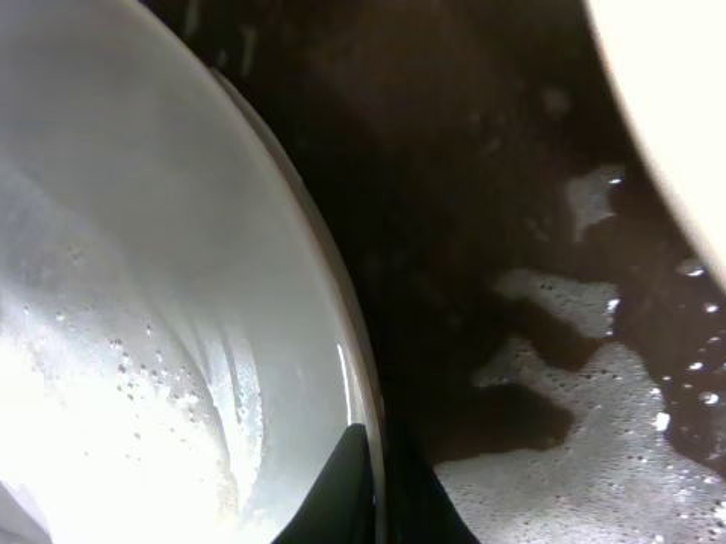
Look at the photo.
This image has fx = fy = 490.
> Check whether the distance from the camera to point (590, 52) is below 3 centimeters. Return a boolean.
false
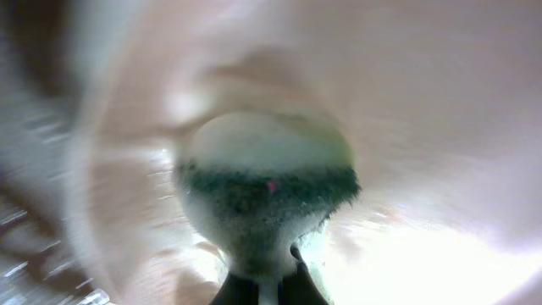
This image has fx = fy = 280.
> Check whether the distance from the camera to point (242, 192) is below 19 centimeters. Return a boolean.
true
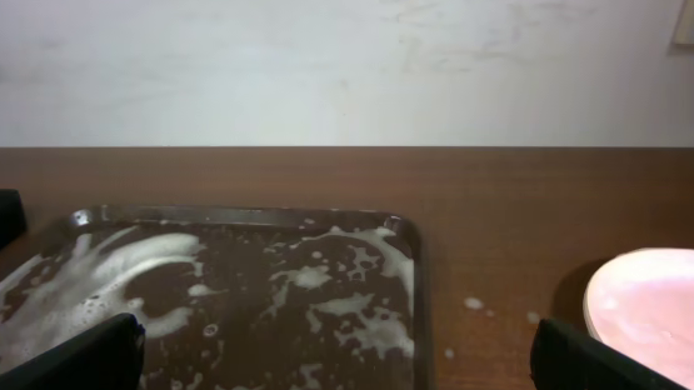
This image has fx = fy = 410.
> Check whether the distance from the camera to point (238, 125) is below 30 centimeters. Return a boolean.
false
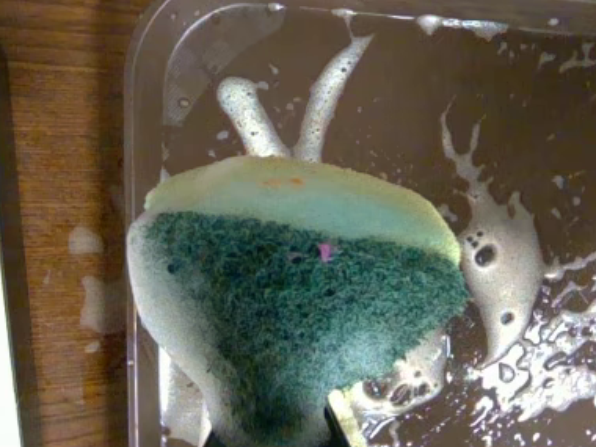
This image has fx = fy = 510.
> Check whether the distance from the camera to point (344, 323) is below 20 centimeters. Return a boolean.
true
